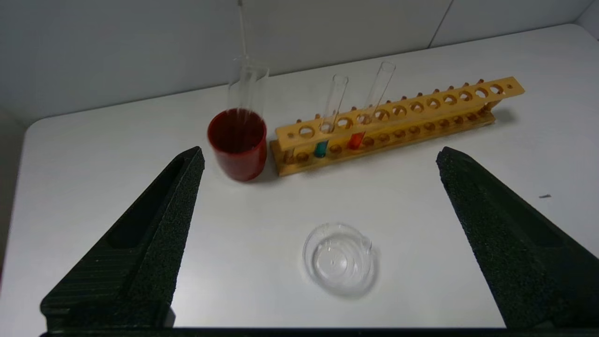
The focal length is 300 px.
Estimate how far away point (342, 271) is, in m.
0.421
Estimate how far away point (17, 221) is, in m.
0.449
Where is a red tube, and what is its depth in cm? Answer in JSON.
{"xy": [358, 137], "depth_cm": 48.1}
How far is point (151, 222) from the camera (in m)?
0.082
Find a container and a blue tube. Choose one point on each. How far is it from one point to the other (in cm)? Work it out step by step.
Container: at (339, 258), depth ~ 43.0 cm
Blue tube: at (323, 141), depth ~ 43.1 cm
Difference across the image ~ 16.8 cm
Depth difference = 43.1 - 43.0 = 0.1 cm
Distance = sqrt(difference across the image**2 + depth difference**2) = sqrt(16.8**2 + 0.1**2) = 16.8 cm
